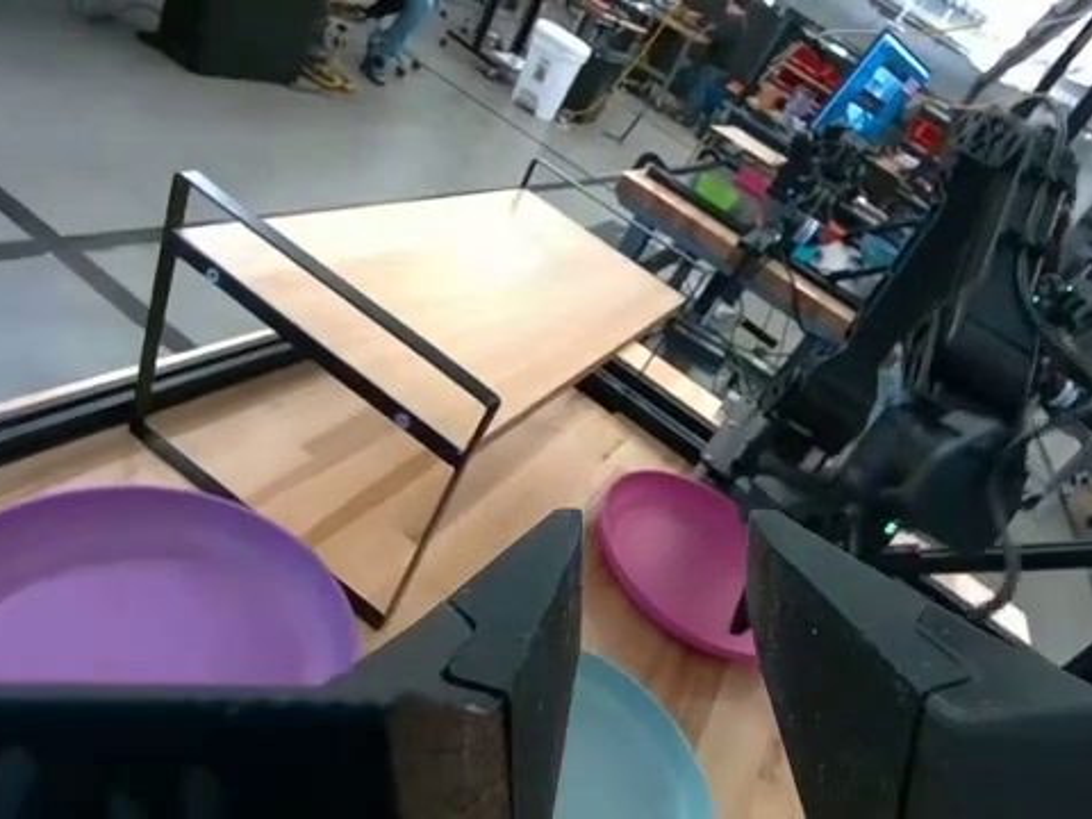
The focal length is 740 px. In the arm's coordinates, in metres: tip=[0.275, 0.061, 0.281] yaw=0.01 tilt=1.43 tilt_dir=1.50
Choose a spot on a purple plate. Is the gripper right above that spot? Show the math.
Purple plate: at (80, 594)
Going straight down, the gripper lands: below the image
Offset right in the image ≈ -0.154 m
Offset up in the image ≈ 0.182 m
Image right, in the arm's axes = (cos(yaw), sin(yaw)) = (cos(0.01), sin(0.01)) = (1.000, 0.010)
Image up, in the arm's axes = (-sin(yaw), cos(yaw)) = (-0.010, 1.000)
Move = offset right * image right + offset up * image up = -0.154 * (1.000, 0.010) + 0.182 * (-0.010, 1.000) = (-0.156, 0.180) m
Target = tip + move = (0.275, 0.061) + (-0.156, 0.180) = (0.119, 0.241) m
Distance to move = sqrt((-0.156)^2 + 0.180^2) = 0.238 m
Lined up (within 0.02 m)? 0.238 >= 0.02, so no
